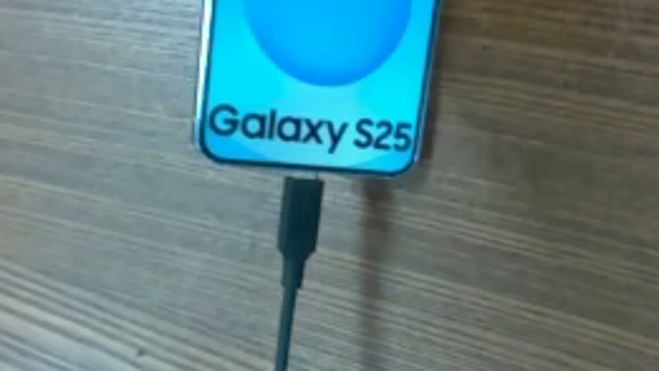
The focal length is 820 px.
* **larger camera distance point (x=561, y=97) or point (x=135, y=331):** Point (x=135, y=331).
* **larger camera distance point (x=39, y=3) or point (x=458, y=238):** Point (x=39, y=3).
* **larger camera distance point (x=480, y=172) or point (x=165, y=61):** Point (x=165, y=61).
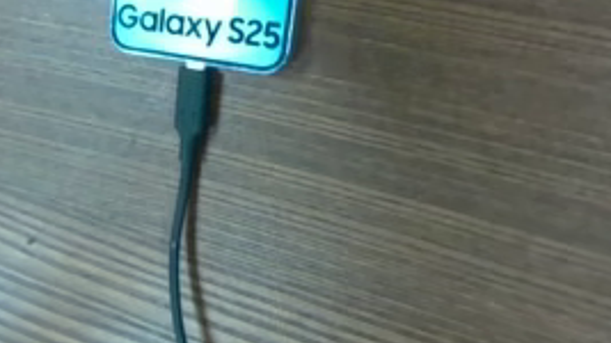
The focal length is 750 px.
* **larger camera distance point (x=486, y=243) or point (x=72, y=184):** Point (x=72, y=184).
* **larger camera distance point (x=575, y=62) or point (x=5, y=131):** Point (x=5, y=131).
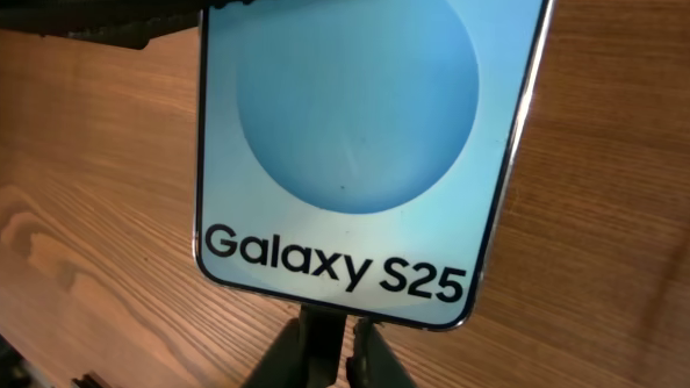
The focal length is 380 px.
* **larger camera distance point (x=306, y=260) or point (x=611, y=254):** Point (x=611, y=254).
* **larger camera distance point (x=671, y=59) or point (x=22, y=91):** Point (x=22, y=91).
